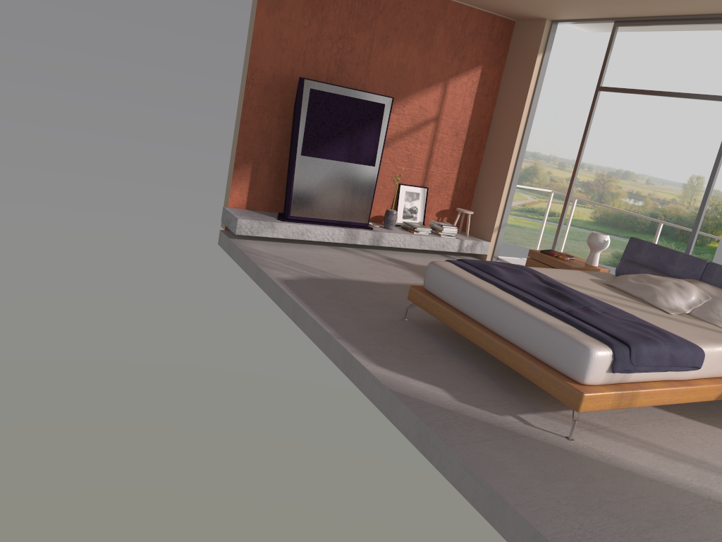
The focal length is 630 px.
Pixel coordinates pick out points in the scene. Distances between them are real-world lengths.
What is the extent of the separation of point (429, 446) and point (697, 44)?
23.9 metres

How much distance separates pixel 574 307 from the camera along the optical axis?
4.43 meters

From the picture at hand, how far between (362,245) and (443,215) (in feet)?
4.68

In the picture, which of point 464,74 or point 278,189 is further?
point 464,74

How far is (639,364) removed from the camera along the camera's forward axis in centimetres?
388

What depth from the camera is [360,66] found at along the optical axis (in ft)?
24.5

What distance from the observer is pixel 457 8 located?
7.81 m

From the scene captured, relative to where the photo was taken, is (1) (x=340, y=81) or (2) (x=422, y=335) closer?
(2) (x=422, y=335)

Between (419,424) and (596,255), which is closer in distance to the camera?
(419,424)

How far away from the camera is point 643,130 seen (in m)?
23.3

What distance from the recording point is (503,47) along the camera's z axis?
8.30m

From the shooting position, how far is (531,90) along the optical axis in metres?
8.01

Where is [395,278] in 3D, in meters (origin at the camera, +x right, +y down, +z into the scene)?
(0.37, 0.08, 6.69)

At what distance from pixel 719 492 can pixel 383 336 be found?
7.88 feet

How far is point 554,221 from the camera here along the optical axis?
2459 centimetres

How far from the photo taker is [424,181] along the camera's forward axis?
837 centimetres

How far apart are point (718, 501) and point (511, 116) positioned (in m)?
5.86

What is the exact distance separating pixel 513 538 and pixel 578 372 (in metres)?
1.22

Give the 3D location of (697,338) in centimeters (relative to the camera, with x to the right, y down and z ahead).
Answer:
(236, 47, 439)

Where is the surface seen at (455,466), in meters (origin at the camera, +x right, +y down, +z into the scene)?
(0.50, 1.04, 3.33)

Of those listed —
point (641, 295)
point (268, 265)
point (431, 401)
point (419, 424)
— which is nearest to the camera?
point (419, 424)

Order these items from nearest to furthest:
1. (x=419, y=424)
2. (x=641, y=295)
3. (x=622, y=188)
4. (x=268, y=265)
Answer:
(x=419, y=424), (x=641, y=295), (x=268, y=265), (x=622, y=188)

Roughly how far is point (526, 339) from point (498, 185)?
4.61 meters
